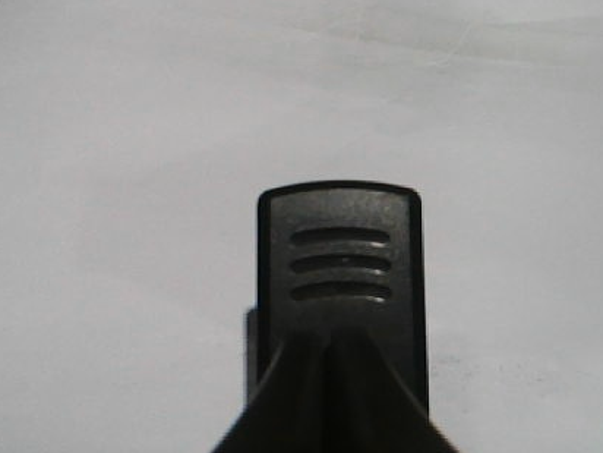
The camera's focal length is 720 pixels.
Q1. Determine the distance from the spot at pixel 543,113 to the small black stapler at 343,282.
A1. 139 millimetres.

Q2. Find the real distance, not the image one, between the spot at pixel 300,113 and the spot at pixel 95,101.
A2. 71 millimetres.

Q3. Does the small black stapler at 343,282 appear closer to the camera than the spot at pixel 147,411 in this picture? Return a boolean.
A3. True

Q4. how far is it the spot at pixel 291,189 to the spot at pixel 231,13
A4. 153 millimetres.

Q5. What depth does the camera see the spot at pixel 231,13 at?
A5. 267 millimetres.

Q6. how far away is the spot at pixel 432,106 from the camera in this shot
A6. 241 millimetres.

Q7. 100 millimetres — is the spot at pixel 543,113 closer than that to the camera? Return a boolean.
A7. False

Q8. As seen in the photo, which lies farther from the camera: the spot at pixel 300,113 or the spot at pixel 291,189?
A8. The spot at pixel 300,113.

